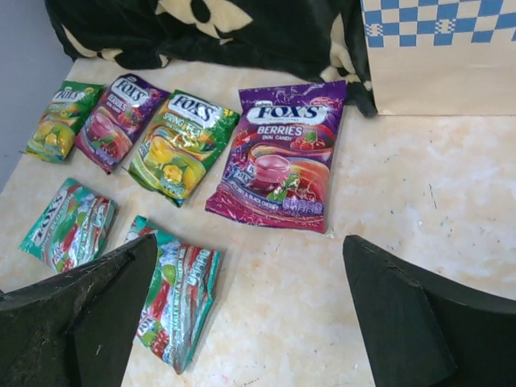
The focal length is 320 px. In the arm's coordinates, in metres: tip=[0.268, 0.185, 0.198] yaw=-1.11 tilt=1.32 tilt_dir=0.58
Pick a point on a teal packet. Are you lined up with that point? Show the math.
Teal packet: at (67, 237)
Spot straight below the gripper: (332, 288)
Offset right in the image ≈ -0.368 m
Offset up in the image ≈ 0.090 m
Image right, in the arm's axes = (cos(yaw), sin(yaw)) = (cos(-1.11), sin(-1.11)) = (0.445, -0.896)
Image up, in the arm's axes = (-sin(yaw), cos(yaw)) = (0.896, 0.445)
Move = offset right × image right + offset up × image up = -0.368 × (0.445, -0.896) + 0.090 × (0.896, 0.445) = (-0.083, 0.370) m
Goal = tip + move = (0.268, 0.185) + (-0.083, 0.370) = (0.185, 0.555) m
Distance to move = √((-0.083)² + 0.370²) = 0.379 m
Lined up (within 0.02 m)? 0.379 ≥ 0.02, so no
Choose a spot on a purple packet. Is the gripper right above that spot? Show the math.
Purple packet: at (115, 124)
Spot straight below the gripper: (332, 288)
Offset right in the image ≈ -0.309 m
Offset up in the image ≈ 0.266 m
Image right, in the arm's axes = (cos(yaw), sin(yaw)) = (cos(-1.11), sin(-1.11)) = (0.445, -0.896)
Image up, in the arm's axes = (-sin(yaw), cos(yaw)) = (0.896, 0.445)
Move = offset right × image right + offset up × image up = -0.309 × (0.445, -0.896) + 0.266 × (0.896, 0.445) = (0.101, 0.395) m
Goal = tip + move = (0.268, 0.185) + (0.101, 0.395) = (0.369, 0.580) m
Distance to move = √(0.101² + 0.395²) = 0.408 m
Lined up (within 0.02 m)? 0.408 ≥ 0.02, so no
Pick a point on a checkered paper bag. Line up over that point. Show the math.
Checkered paper bag: at (443, 54)
Spot straight below the gripper: (332, 288)
Offset right in the image ≈ 0.122 m
Offset up in the image ≈ 0.153 m
Image right, in the arm's axes = (cos(yaw), sin(yaw)) = (cos(-1.11), sin(-1.11)) = (0.445, -0.896)
Image up, in the arm's axes = (-sin(yaw), cos(yaw)) = (0.896, 0.445)
Move = offset right × image right + offset up × image up = 0.122 × (0.445, -0.896) + 0.153 × (0.896, 0.445) = (0.191, -0.041) m
Goal = tip + move = (0.268, 0.185) + (0.191, -0.041) = (0.459, 0.144) m
Distance to move = √(0.191² + (-0.041)²) = 0.195 m
Lined up already (within 0.02 m)? 0.195 ≥ 0.02, so no
